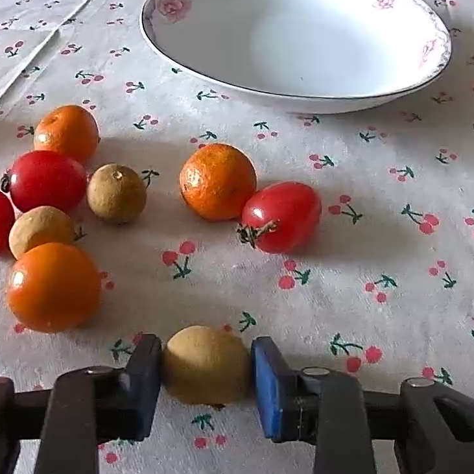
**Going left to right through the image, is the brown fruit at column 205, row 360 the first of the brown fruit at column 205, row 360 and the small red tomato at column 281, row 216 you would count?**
Yes

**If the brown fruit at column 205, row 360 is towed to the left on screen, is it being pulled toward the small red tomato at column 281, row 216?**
No

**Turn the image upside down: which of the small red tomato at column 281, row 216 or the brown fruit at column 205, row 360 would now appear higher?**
The brown fruit

